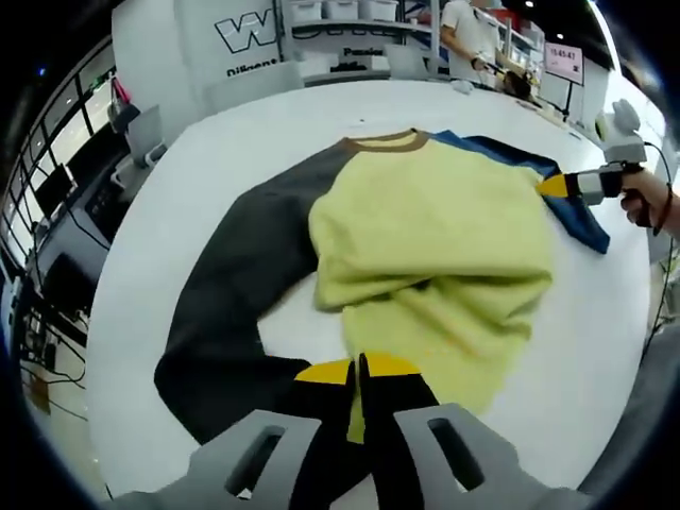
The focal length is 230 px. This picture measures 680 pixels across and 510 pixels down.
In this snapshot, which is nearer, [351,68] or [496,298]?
[496,298]

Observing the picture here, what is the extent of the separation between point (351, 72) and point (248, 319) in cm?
217.5

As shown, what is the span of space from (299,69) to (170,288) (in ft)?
3.471

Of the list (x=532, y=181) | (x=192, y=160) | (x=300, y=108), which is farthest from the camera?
(x=300, y=108)

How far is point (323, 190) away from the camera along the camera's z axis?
21.6cm

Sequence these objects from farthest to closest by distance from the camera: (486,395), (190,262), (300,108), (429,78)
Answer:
(429,78) > (300,108) > (190,262) > (486,395)

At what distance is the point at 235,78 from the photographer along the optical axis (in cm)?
65.1

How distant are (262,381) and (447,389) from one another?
4.27 inches

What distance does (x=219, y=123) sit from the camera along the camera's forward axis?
52.2cm

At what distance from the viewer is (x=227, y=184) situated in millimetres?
257

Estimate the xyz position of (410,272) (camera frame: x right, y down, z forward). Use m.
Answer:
(0.040, 0.011, 0.134)

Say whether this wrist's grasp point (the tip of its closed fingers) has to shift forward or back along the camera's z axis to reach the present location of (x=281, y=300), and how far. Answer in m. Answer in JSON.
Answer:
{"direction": "forward", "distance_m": 0.026}

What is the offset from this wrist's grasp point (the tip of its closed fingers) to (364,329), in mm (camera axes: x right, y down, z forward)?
(15, -5, 9)

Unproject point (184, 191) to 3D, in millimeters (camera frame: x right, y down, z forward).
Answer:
(-242, -96, 267)

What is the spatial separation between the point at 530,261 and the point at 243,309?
0.196 meters

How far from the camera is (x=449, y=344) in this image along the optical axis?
12.0cm

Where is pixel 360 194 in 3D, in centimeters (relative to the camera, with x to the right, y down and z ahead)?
(1.4, -5.6, 20.3)

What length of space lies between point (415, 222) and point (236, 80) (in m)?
1.016

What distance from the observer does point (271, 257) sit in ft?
0.544

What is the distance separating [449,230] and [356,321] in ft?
0.312

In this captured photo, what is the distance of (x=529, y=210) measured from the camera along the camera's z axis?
0.551 feet

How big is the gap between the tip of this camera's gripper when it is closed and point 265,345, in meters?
0.050

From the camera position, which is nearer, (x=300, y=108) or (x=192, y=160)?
(x=192, y=160)

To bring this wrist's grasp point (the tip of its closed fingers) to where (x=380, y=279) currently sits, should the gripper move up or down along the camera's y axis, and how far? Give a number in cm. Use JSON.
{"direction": "up", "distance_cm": 3.5}

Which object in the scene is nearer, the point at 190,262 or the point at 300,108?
the point at 190,262

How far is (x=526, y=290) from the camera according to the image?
0.111 metres

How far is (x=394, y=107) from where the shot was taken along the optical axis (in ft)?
1.418
